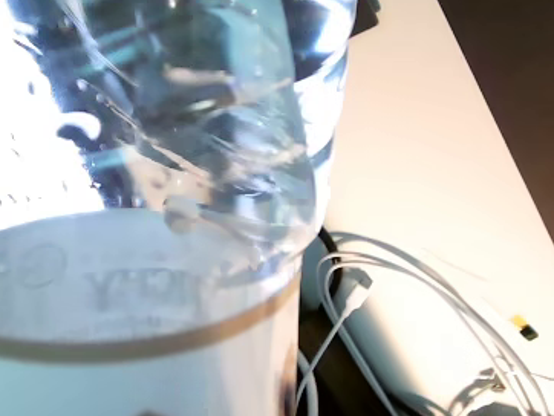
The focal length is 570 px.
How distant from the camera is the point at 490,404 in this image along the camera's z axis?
0.367m

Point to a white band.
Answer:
(106,393)

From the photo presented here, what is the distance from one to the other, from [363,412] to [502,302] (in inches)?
7.32

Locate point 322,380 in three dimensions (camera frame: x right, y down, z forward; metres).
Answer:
(0.033, 0.133, 0.460)

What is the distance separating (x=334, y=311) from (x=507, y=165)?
0.706 feet

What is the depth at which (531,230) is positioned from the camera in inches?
10.96

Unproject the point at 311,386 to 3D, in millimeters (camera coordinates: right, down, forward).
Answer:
(24, 134, 445)

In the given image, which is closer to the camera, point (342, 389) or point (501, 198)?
point (501, 198)

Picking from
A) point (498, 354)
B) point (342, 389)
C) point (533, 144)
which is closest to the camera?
point (533, 144)

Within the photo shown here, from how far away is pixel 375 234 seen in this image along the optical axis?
0.377 metres

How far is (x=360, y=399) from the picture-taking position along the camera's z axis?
463mm

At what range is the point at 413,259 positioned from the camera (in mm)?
359

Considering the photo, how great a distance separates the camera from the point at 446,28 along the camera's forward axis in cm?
25.5

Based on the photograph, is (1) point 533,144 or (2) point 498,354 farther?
(2) point 498,354

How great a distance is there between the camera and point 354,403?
0.461 metres

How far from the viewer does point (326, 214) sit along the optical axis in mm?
412

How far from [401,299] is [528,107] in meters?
0.177

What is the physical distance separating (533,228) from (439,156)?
0.052 m
